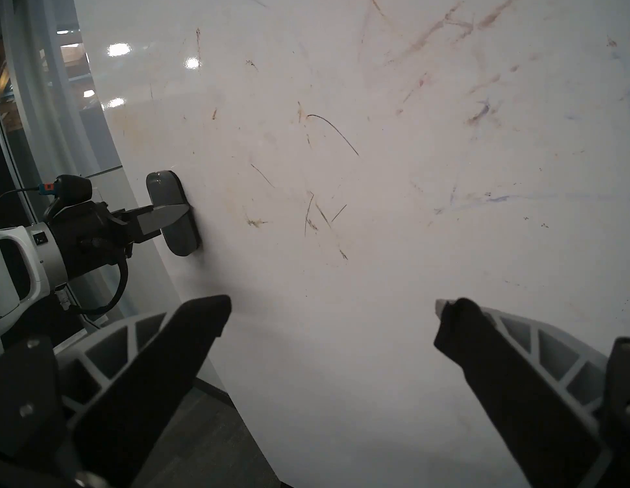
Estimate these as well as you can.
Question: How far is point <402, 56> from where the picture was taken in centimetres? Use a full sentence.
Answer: The distance from the camera to point <402, 56> is 21.0 cm.

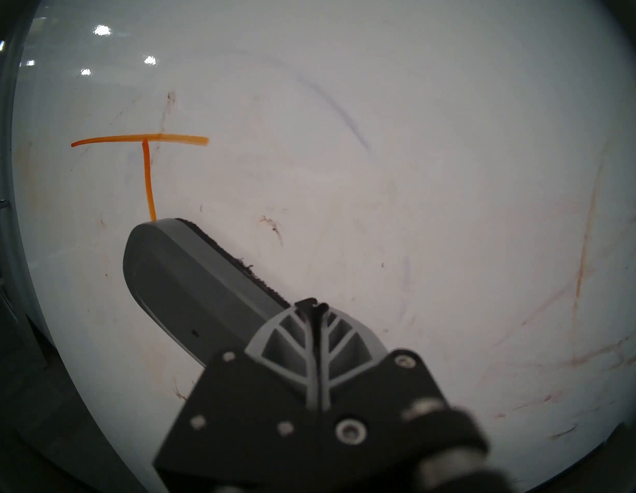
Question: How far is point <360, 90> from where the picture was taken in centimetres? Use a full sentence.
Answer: The distance from the camera to point <360, 90> is 8.5 cm.

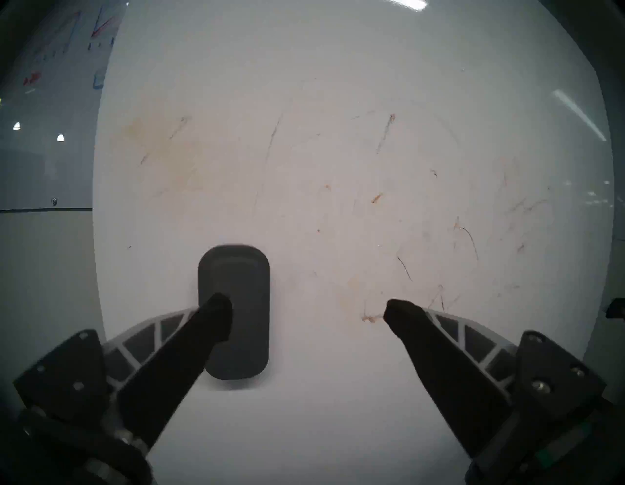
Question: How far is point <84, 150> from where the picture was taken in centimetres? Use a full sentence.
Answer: The distance from the camera to point <84, 150> is 36.7 cm.

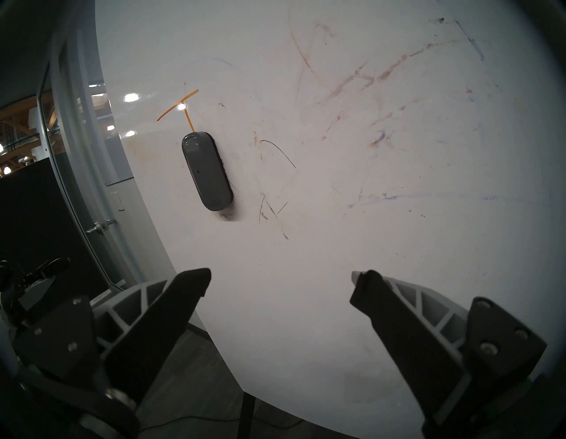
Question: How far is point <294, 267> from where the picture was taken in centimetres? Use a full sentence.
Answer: The distance from the camera to point <294, 267> is 34.9 cm.

